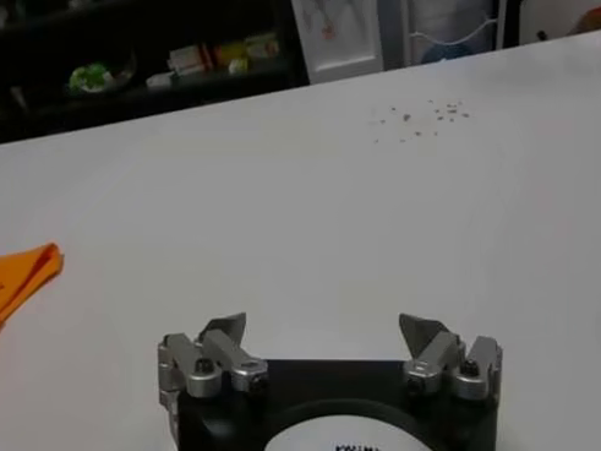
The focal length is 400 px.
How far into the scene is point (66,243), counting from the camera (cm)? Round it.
48 cm
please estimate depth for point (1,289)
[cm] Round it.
44 cm
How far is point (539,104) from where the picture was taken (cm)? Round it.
45 cm
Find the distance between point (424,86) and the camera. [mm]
553 mm
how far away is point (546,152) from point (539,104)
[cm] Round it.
10 cm
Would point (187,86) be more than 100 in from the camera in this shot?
no
